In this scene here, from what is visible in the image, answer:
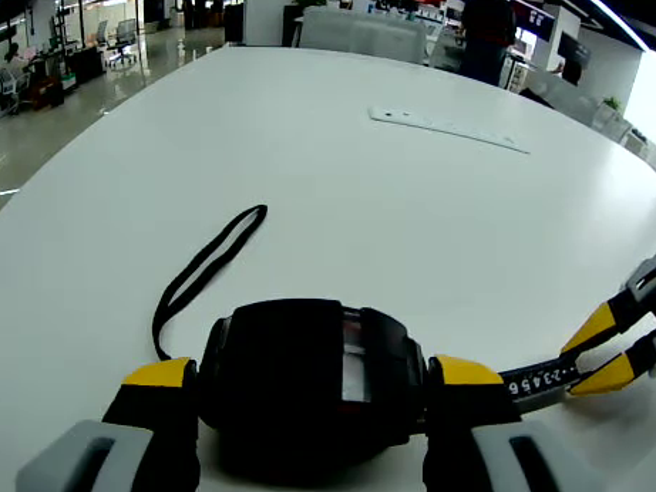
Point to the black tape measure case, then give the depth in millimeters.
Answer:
[310, 407], 74 millimeters

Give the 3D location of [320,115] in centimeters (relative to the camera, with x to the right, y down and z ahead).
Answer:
(-1.0, -18.3, 39.6)

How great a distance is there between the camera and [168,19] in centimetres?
407.6

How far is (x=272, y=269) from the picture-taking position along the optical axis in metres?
0.201

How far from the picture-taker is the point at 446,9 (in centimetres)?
420.2

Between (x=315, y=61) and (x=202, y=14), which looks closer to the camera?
(x=315, y=61)

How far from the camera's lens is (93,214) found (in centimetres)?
21.3

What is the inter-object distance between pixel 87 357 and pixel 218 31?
615.8cm

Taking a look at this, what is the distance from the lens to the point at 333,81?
539 millimetres

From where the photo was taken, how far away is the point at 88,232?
19.8 centimetres

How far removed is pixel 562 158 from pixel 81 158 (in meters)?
0.817

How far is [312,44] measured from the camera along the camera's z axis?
86.7cm

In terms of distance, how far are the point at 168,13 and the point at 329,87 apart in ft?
20.994

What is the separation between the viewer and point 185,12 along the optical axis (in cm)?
409.6

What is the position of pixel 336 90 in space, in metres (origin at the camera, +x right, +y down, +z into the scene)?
(0.016, -0.284, 0.498)

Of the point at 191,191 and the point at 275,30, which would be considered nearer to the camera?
the point at 191,191

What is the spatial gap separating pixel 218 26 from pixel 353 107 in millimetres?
5970

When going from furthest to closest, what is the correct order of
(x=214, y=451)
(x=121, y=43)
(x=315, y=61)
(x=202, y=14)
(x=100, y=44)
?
1. (x=202, y=14)
2. (x=121, y=43)
3. (x=100, y=44)
4. (x=315, y=61)
5. (x=214, y=451)
